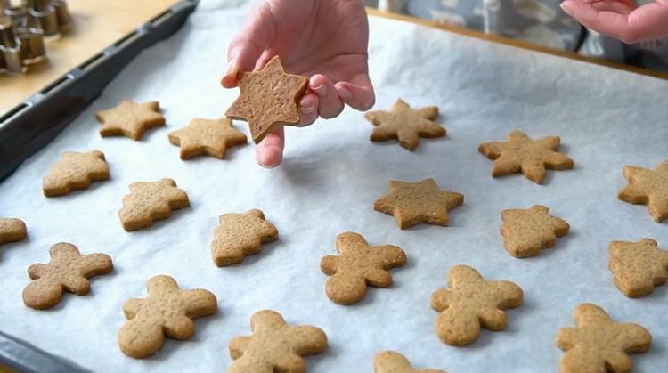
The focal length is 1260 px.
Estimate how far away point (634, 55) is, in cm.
89.0
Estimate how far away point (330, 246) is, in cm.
75.8
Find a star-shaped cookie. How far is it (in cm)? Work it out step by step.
Position in the image: (525, 156)
Edge pixels: (478, 150), (572, 159)
Size in pixels = √((572 − 478)² + (159 − 150)²) = 94 px
Physical size ≈ 6.1 cm
Depth = focal length × physical size / size in pixels = 1260 × 6.1 / 94 = 81.8 cm
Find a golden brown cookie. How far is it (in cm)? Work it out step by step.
Position in the image: (162, 316)
Edge pixels: (118, 343), (207, 290)
Size in pixels = √((207 − 118)² + (343 − 290)²) = 104 px
Physical size ≈ 5.8 cm
Depth = focal length × physical size / size in pixels = 1260 × 5.8 / 104 = 70.3 cm
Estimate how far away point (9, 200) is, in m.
0.794
